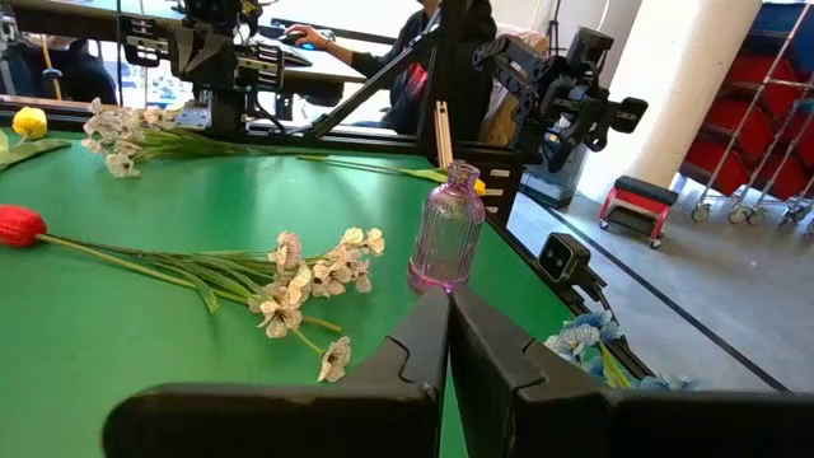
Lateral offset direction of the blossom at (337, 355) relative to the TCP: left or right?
left

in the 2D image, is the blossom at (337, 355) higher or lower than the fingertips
lower

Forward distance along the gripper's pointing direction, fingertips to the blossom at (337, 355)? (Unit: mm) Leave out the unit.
166

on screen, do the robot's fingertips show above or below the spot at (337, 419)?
above

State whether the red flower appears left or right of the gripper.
left

